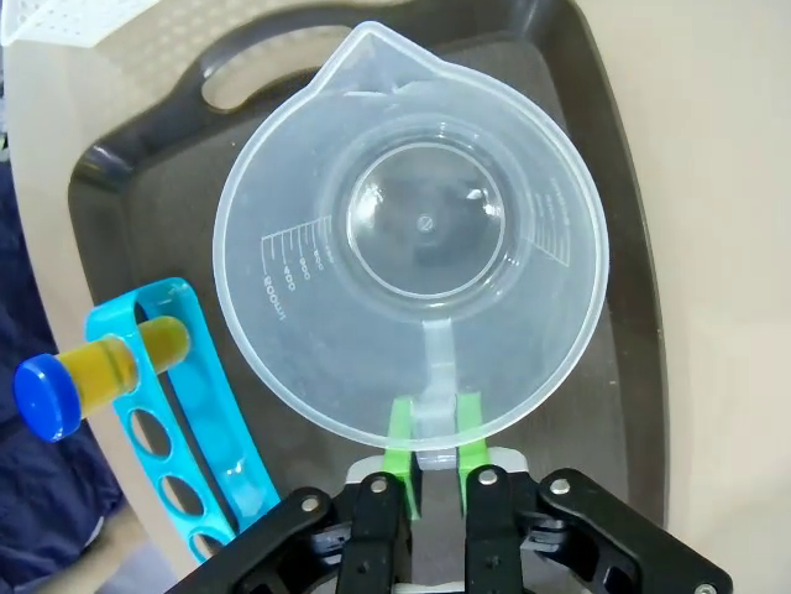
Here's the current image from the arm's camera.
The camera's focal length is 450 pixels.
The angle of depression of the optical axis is 76°.
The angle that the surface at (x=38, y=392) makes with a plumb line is 80°.
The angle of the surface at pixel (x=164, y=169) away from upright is 89°.
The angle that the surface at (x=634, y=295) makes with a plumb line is 25°.
